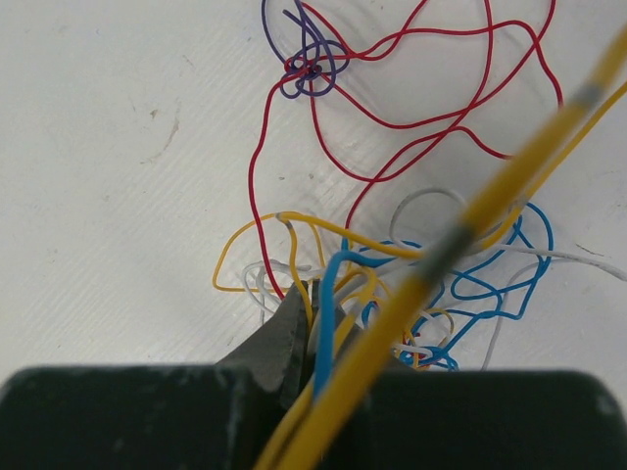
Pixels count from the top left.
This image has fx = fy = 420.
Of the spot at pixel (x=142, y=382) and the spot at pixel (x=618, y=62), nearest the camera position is the spot at pixel (x=142, y=382).
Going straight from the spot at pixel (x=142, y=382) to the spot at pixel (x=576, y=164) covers 0.229m.
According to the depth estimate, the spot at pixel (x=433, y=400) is 0.031m from the camera.
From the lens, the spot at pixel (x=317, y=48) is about 0.224m away.
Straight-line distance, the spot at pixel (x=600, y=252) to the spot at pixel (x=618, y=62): 0.091m.
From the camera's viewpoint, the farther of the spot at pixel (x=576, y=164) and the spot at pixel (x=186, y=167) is the spot at pixel (x=186, y=167).
